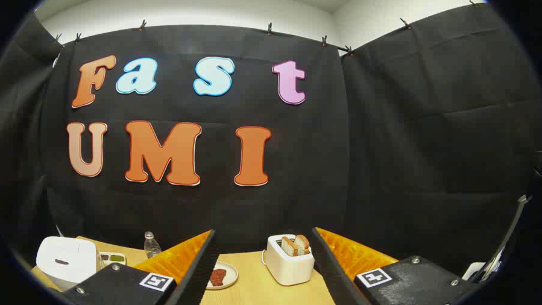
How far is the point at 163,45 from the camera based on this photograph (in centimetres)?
73.9

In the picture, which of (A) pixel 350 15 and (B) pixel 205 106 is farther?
(A) pixel 350 15

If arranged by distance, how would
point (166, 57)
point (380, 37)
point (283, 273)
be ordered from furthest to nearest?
1. point (380, 37)
2. point (166, 57)
3. point (283, 273)

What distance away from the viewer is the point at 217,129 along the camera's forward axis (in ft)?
2.73

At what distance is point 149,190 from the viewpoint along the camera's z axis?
0.73 metres

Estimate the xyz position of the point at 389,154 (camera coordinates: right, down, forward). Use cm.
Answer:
(59.6, 1.6, 83.8)

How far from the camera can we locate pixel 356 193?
982mm

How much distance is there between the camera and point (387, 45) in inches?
32.47

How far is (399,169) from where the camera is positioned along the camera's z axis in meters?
0.78

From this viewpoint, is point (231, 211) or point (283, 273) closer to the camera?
point (283, 273)

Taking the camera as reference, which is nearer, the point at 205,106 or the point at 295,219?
the point at 205,106

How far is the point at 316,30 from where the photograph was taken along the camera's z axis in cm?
129.1

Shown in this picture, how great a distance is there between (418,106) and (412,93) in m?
0.09

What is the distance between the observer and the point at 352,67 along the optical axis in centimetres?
108.5

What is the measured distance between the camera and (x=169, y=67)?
75.6cm

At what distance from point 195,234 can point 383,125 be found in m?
1.13

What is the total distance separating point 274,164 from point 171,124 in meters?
0.52

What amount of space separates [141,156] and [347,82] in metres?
1.28

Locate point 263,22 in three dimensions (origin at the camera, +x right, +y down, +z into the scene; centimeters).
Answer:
(-3.9, -100.5, 103.8)

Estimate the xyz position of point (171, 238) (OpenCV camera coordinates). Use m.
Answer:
(-0.471, 0.480, 0.755)

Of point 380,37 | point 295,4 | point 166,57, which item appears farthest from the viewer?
point 295,4

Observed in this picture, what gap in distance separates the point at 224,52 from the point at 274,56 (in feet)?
0.90

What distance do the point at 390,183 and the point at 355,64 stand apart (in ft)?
2.86
